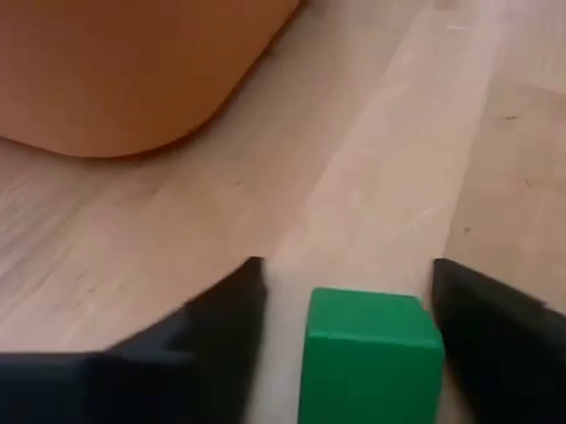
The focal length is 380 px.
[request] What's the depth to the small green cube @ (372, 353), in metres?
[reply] 0.065 metres from the camera.
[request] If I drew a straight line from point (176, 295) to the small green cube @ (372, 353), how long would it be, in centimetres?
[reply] Best guess: 4.5 centimetres.
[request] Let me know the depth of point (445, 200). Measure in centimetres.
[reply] I'd estimate 10.3 centimetres.
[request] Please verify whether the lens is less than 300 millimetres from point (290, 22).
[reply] Yes.
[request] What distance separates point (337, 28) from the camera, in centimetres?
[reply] The camera is 14.8 centimetres from point (337, 28).
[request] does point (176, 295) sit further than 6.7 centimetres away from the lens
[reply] Yes.
